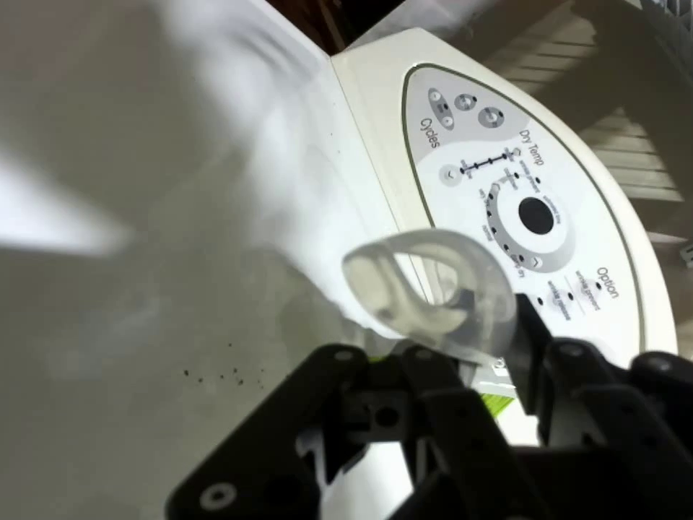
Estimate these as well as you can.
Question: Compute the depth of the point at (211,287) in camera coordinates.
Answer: 9.0 inches

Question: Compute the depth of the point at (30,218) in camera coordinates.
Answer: 7.0 inches

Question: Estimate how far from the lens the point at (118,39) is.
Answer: 10.5 inches

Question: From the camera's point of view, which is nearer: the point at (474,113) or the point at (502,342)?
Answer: the point at (502,342)

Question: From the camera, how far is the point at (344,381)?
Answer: 4.5 inches

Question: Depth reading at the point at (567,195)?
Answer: 16.8 inches

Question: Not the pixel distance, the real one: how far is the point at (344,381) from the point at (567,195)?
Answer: 14.7 inches

